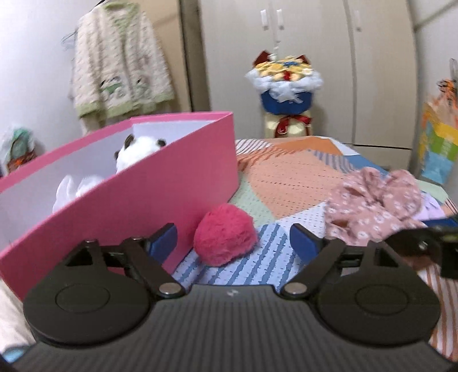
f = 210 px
**Question:** How much distance separates the camera from the pink fluffy toy? [centimeters] Digits only.
**Answer:** 17.2

**Question:** How much distance separates the camera from the pink box? [centimeters] Digits only.
**Answer:** 17.0

**Question:** Judging by the image, how wide do you think the pink fluffy toy is? [centimeters] Digits only.
**Answer:** 6.0

